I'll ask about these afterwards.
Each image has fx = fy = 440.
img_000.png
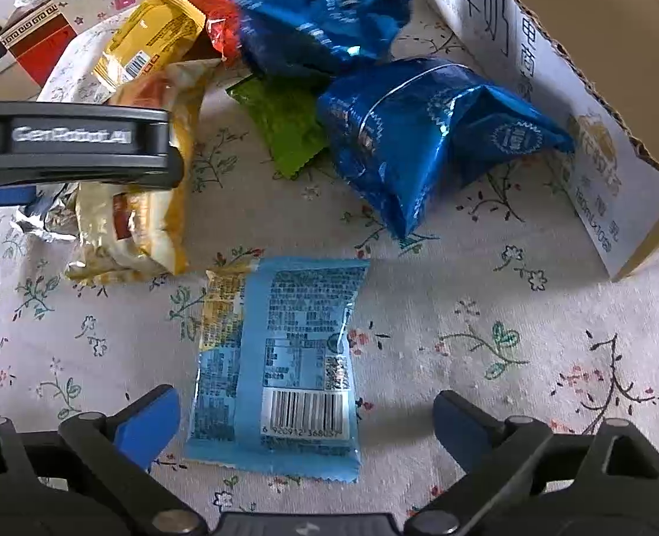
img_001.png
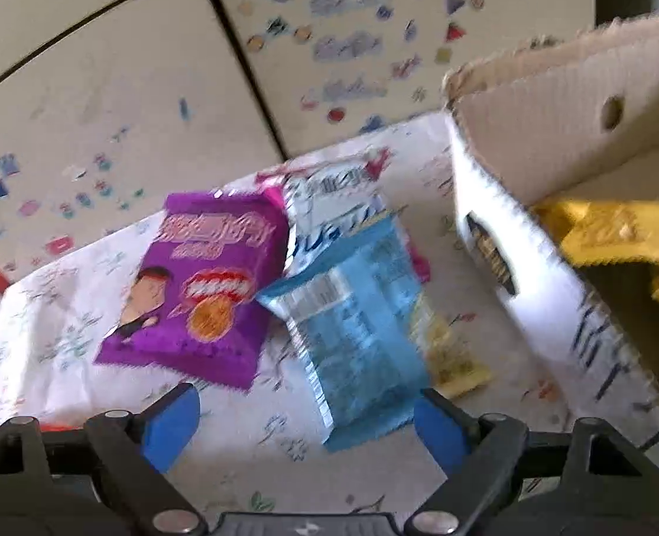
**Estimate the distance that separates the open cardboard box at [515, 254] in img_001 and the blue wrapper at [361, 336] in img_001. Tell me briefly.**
Close to 2.6 inches.

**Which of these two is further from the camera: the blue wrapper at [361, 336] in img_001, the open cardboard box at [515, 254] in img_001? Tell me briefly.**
The blue wrapper.

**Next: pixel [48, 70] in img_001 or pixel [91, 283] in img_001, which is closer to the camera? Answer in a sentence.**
Pixel [48, 70] in img_001 is closest.

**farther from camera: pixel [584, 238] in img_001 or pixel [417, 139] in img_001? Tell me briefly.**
Looks like pixel [417, 139] in img_001.

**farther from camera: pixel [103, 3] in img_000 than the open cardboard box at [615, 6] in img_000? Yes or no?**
Yes.

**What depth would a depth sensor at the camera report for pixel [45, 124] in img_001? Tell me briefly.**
9.1 inches, roughly.

